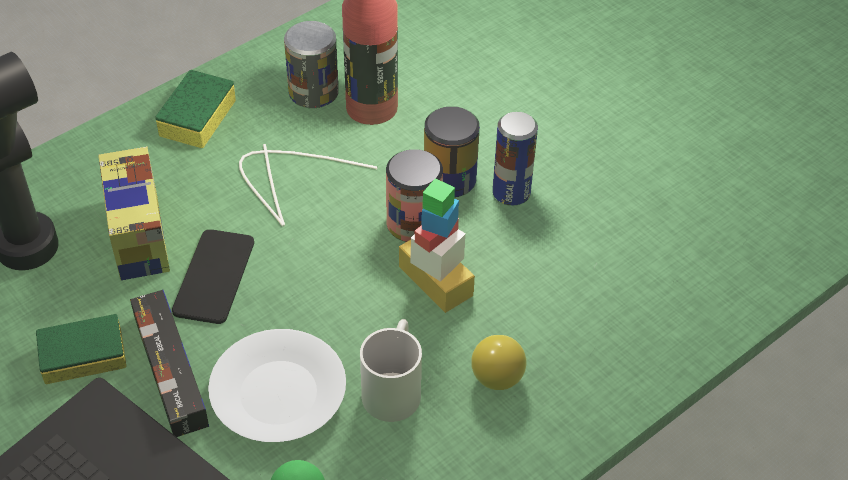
Question: Checking: how far is the can located at [454, 145] from my camera right now in m? Round it. Just the number.
Answer: 1.7

Question: Can you tell me which is farther away, pixel [766, 65] or the ball located at [498, 362]?
Answer: pixel [766, 65]

Question: From the camera, how far is pixel [83, 328] in m? Round it. Just the number.
Answer: 1.6

Question: how far away is pixel [178, 60] from the camera in this shot
(Unit: m) Round it. Just the number.
Answer: 3.2

Question: the depth at pixel [437, 39] in m? Round it. Just the number.
Answer: 2.0

